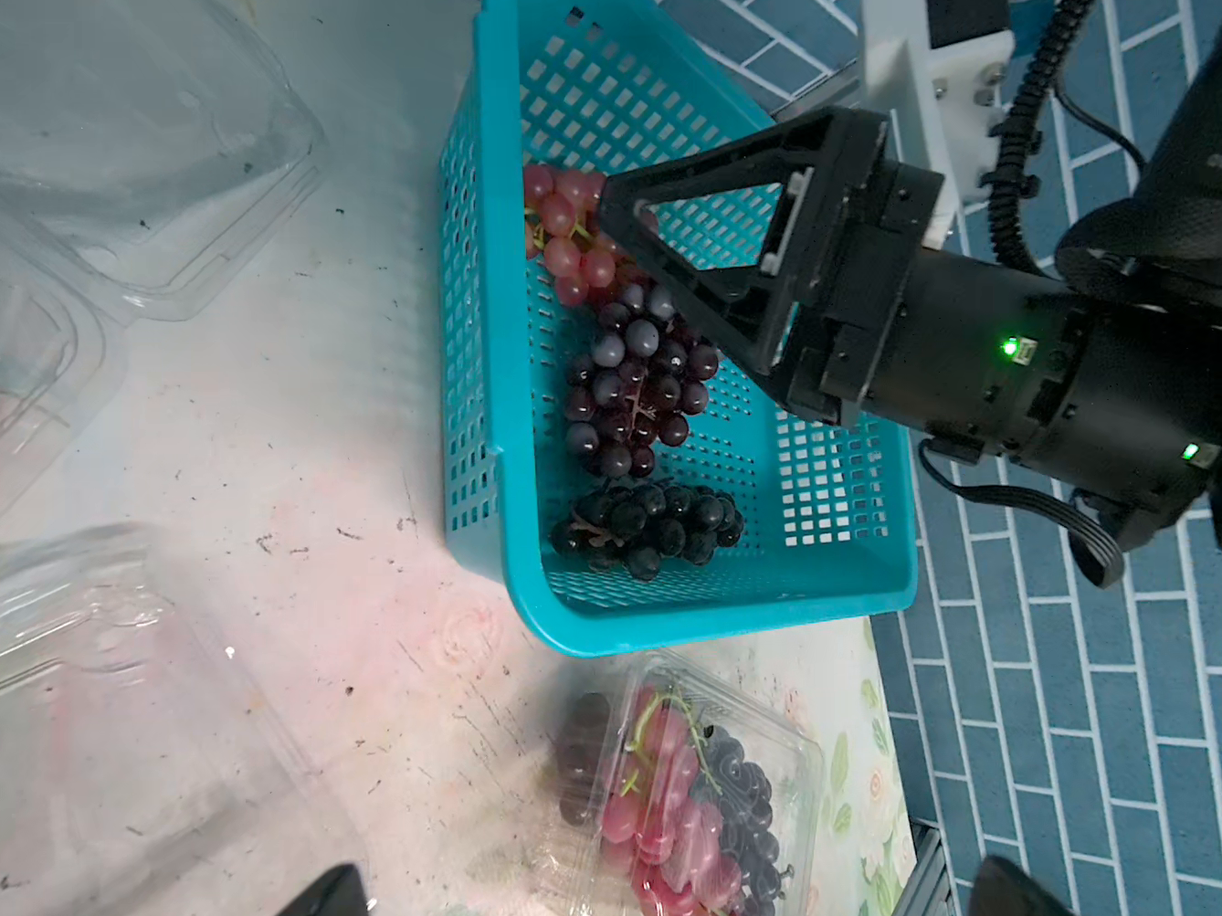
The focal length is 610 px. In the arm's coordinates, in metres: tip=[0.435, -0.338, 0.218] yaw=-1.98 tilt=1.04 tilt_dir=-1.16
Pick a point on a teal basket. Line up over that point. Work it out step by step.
Teal basket: pixel (720, 615)
Going straight down, the gripper lands at: (253, 752)
Offset right in the image: about 0.140 m
Offset up in the image: about 0.047 m
Image right, in the arm's axes = (cos(yaw), sin(yaw)) = (cos(-1.98), sin(-1.98)) = (-0.398, -0.917)
Image up, in the arm's axes = (-sin(yaw), cos(yaw)) = (0.917, -0.398)
Move = offset right * image right + offset up * image up = 0.140 * (-0.398, -0.917) + 0.047 * (0.917, -0.398) = (-0.013, -0.147) m
New position = tip + move = (0.435, -0.338) + (-0.013, -0.147) = (0.422, -0.485) m
Distance to move = sqrt((-0.013)^2 + (-0.147)^2) = 0.148 m
Lined up to begin with (within 0.02 m)? 0.148 >= 0.02, so no
